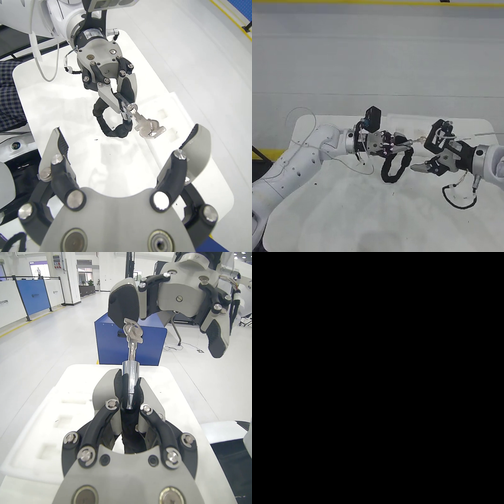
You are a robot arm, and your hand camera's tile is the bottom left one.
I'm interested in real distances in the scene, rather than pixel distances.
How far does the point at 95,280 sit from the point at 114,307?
789.5 cm

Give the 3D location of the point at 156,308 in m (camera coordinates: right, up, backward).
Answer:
(0.045, 0.103, -0.167)

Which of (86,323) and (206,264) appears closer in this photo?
(206,264)

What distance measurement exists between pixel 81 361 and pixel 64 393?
145.3cm

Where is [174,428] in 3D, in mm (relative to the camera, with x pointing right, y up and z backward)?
(34, -36, -79)

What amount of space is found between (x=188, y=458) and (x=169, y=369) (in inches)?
73.45

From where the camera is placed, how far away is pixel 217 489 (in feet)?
0.831

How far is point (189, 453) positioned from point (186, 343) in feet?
9.808

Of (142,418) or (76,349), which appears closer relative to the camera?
(142,418)

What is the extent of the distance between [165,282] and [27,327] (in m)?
4.046

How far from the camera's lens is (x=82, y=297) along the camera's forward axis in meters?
6.524

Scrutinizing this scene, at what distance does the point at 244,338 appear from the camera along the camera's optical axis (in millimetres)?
3316

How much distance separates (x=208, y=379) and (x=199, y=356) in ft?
2.318

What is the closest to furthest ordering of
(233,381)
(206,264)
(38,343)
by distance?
(206,264), (233,381), (38,343)

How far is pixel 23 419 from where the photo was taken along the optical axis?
1008mm

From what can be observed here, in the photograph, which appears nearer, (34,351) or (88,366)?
(88,366)

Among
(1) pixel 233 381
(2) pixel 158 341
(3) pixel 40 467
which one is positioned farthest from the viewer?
(1) pixel 233 381

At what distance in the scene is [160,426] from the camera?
75 millimetres

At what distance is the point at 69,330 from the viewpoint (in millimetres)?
2848

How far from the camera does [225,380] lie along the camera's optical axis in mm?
1643

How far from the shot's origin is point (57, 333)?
264.4 cm

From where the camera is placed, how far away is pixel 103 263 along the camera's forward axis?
214.19 inches

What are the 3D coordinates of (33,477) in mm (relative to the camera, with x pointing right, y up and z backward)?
(-213, -228, -239)
